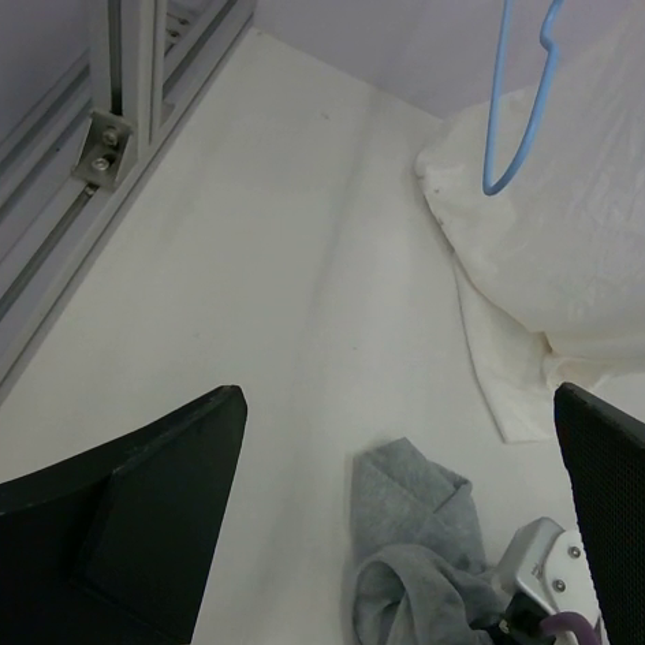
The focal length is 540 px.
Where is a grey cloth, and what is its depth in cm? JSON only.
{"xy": [425, 597], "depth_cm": 34.5}
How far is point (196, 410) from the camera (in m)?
0.121
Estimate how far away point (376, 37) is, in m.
0.654
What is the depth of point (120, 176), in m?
0.426
